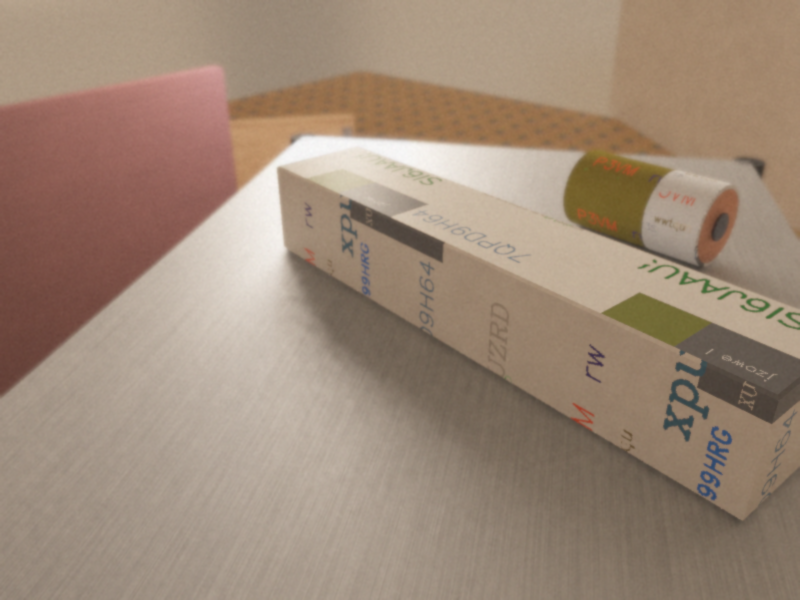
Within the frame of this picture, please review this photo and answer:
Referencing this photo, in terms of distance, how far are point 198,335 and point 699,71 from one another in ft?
14.164

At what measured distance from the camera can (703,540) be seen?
165 millimetres

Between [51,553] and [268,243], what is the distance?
0.169 meters

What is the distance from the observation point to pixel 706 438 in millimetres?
169

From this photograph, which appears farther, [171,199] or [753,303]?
[171,199]

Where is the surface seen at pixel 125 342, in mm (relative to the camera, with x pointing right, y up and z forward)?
(-91, -14, 241)

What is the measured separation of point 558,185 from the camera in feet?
1.206

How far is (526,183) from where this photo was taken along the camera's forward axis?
1.216 feet

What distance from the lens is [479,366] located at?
0.744ft

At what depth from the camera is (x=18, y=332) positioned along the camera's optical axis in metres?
0.832

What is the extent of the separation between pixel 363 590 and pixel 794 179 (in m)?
3.704

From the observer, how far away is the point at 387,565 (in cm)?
16.0

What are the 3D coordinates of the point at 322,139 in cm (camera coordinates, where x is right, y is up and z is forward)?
(-4.7, 9.8, 44.2)

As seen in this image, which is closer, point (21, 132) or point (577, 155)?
point (577, 155)

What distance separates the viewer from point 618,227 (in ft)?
0.967

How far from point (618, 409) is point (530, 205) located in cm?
17.3

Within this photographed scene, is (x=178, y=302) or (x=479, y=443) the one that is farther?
(x=178, y=302)
